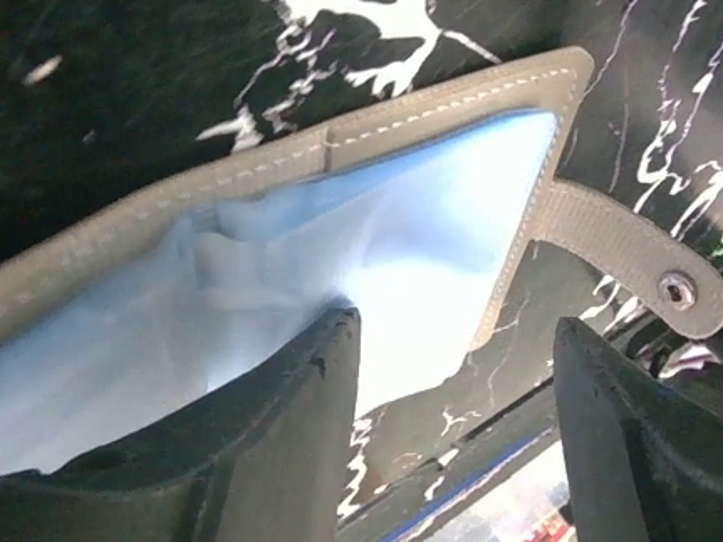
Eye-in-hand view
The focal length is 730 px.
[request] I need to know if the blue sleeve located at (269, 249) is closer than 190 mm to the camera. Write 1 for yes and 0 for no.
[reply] 1
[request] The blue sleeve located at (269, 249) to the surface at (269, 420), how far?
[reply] Roughly 35 mm.
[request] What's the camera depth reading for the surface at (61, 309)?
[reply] Roughly 100 mm.
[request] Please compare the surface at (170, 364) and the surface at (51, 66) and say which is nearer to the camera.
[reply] The surface at (51, 66).
